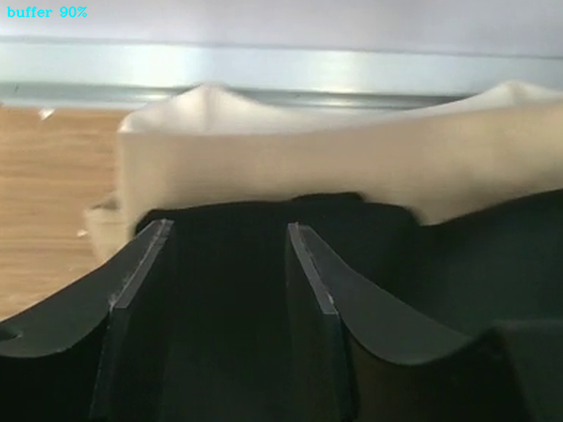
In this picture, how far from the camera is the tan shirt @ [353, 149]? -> 219 mm
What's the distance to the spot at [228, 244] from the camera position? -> 189 mm
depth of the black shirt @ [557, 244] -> 187 mm
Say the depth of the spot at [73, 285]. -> 98 mm
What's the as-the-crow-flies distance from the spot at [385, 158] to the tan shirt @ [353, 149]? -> 12 mm
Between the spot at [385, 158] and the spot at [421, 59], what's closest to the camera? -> The spot at [385, 158]
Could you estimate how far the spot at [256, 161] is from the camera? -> 212 mm
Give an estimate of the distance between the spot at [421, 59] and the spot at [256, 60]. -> 82 mm
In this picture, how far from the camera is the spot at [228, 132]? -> 249 mm
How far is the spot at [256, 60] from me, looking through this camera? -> 274 mm
